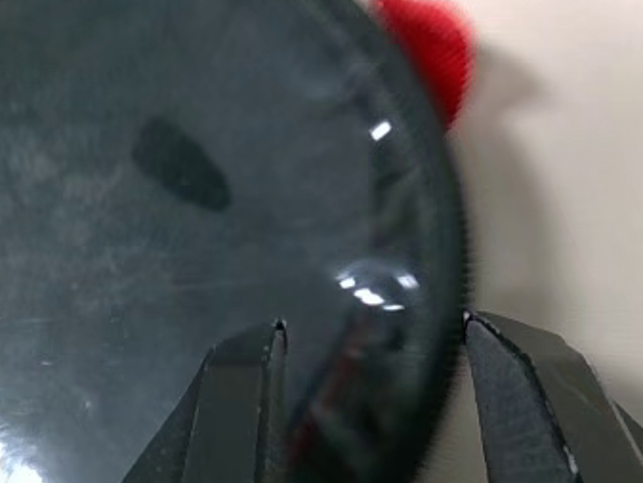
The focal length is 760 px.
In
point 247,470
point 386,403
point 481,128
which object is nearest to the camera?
point 247,470

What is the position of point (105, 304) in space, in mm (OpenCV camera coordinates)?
(-35, 10, 121)

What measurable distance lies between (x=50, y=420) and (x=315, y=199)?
5.4cm

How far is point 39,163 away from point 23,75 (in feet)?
0.072

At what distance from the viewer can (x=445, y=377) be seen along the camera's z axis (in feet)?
0.330

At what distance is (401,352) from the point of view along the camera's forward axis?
0.103m

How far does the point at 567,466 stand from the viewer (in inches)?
2.66

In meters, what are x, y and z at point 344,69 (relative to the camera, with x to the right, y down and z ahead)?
(0.004, -0.029, 0.126)

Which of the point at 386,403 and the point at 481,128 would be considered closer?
the point at 386,403

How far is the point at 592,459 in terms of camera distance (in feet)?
0.223

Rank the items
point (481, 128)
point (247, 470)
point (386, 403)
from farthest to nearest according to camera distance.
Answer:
point (481, 128)
point (386, 403)
point (247, 470)

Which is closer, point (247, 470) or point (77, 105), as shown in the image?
point (247, 470)

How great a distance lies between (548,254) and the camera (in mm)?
126

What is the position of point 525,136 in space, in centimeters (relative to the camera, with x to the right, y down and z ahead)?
(3.7, -1.9, 13.8)

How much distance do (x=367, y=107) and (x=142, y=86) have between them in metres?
0.045

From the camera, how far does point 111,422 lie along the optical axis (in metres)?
0.111

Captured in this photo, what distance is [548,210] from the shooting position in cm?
13.0

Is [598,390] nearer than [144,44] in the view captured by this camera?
Yes

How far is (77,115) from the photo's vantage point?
0.141 meters

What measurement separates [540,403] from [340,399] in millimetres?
34

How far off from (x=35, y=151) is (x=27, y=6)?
36 mm

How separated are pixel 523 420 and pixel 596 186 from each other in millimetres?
65

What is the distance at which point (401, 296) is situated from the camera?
0.107 m
